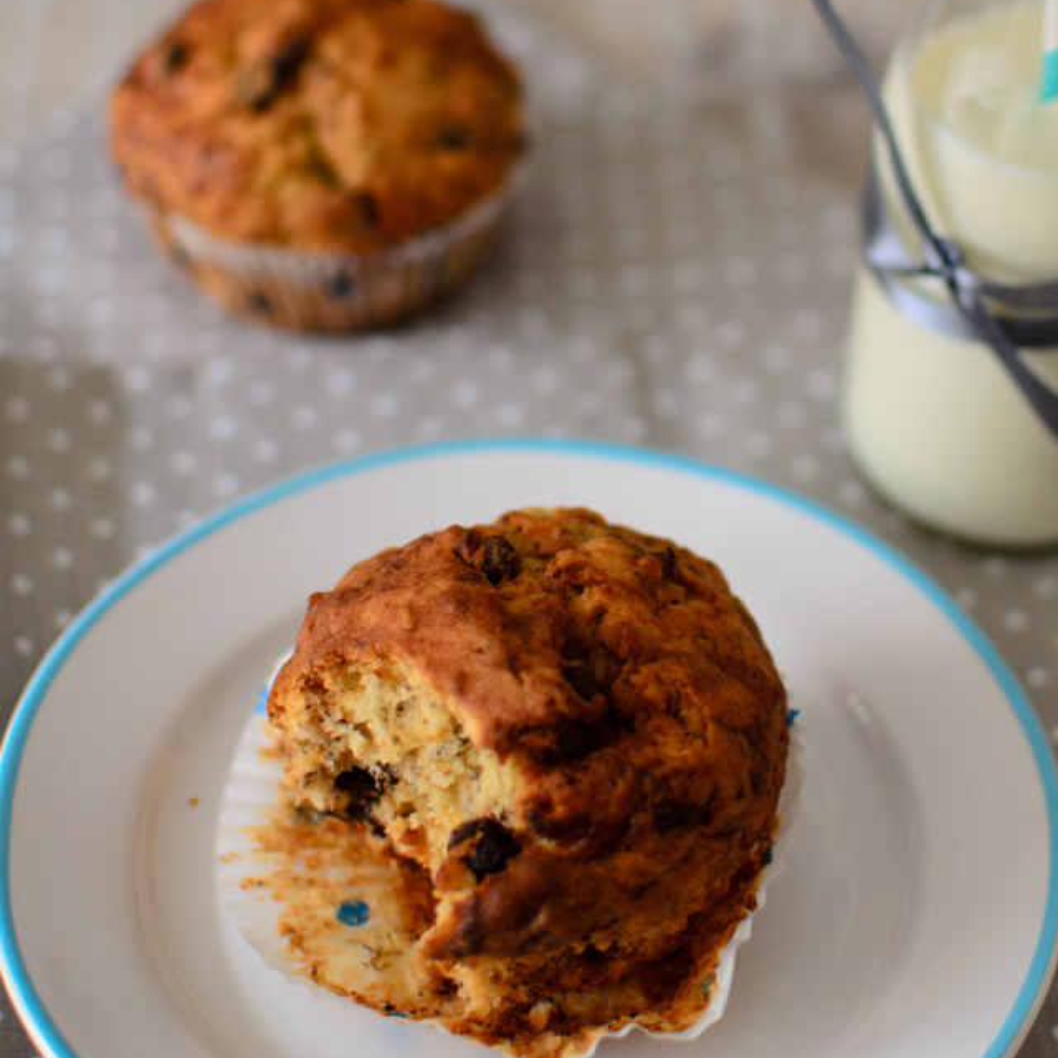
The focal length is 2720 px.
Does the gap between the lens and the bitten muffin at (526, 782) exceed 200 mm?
yes
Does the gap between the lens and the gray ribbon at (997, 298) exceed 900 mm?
no
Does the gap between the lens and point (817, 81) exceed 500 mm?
yes
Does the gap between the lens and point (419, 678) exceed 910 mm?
no
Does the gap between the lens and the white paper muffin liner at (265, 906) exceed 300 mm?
yes
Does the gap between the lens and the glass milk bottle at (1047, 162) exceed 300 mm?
yes
